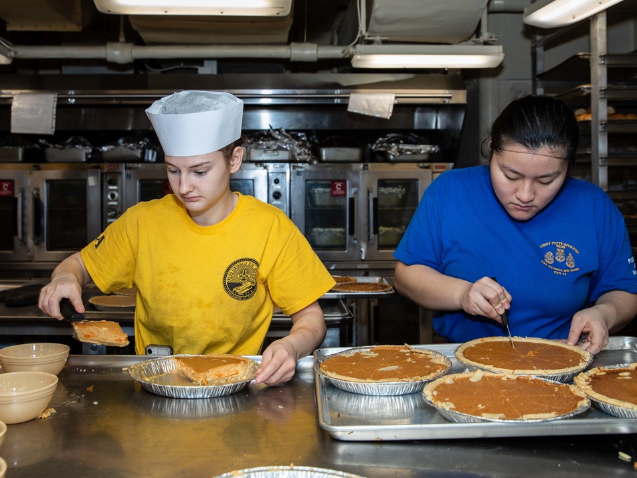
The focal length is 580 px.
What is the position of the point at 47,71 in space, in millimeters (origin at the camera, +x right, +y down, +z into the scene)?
(-2714, -1670, 5755)

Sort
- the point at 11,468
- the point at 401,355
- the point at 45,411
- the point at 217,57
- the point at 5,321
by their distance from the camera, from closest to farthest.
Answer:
1. the point at 11,468
2. the point at 45,411
3. the point at 401,355
4. the point at 5,321
5. the point at 217,57

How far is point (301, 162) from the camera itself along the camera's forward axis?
16.8 ft

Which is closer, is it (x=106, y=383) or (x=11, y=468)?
(x=11, y=468)

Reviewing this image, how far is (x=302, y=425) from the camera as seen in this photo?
1.31m

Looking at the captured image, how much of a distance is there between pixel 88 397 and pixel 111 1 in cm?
210

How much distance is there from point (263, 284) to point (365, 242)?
3285mm

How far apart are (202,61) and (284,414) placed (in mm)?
4891

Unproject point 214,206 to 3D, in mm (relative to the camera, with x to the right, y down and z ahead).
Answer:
(-332, -104, 1837)

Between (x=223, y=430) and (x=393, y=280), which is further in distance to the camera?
(x=393, y=280)

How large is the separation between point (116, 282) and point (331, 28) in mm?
4779

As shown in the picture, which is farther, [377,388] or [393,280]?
[393,280]

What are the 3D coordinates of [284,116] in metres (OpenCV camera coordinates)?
(-0.32, -1.14, 5.37)

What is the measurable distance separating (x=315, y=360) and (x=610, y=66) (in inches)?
128

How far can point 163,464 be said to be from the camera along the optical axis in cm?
111

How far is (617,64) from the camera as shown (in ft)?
12.5

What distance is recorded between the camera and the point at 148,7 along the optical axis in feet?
9.43

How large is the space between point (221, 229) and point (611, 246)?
50.2 inches

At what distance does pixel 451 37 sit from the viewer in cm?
446

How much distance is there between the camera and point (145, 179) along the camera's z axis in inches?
200

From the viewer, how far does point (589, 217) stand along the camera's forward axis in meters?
1.88

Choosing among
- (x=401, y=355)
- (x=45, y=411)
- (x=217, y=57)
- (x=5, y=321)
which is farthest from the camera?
(x=217, y=57)

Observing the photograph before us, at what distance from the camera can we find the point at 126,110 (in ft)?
17.4
